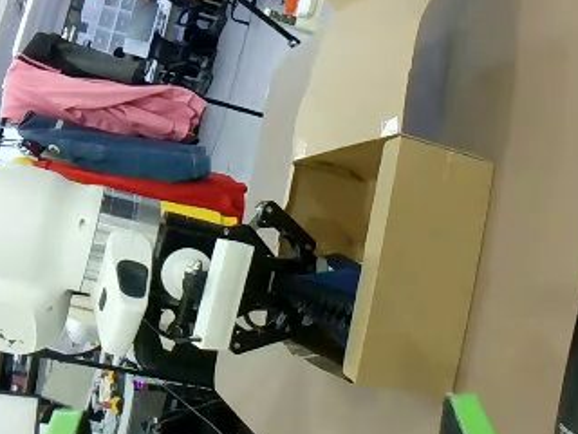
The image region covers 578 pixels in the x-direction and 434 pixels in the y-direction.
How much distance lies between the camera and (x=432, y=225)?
0.466 meters

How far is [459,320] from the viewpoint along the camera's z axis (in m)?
0.474

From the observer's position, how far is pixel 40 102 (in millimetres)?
2107

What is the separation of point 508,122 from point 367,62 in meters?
0.140

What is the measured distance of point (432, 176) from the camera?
0.465 m

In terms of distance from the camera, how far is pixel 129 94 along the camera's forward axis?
2190 millimetres

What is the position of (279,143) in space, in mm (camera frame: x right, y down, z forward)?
(-15, -116, 1036)

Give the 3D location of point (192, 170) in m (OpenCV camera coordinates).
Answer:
(-0.319, -0.153, 2.148)

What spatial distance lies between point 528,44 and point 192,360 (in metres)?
1.913

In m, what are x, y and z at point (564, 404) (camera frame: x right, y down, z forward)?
(0.146, 0.097, 0.314)

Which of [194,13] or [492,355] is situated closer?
[492,355]

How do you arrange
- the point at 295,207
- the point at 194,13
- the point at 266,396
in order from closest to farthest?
the point at 295,207 < the point at 266,396 < the point at 194,13

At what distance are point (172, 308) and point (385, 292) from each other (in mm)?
158

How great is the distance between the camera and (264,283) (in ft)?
1.763

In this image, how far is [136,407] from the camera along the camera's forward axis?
3.117 metres

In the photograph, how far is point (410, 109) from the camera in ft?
2.084

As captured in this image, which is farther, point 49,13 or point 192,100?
point 49,13

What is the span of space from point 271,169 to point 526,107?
63.1cm

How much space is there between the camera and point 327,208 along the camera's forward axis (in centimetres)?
68.8

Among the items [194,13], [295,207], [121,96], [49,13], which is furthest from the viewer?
[194,13]

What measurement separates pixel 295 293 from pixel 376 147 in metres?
0.138

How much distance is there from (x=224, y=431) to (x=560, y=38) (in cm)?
322.5
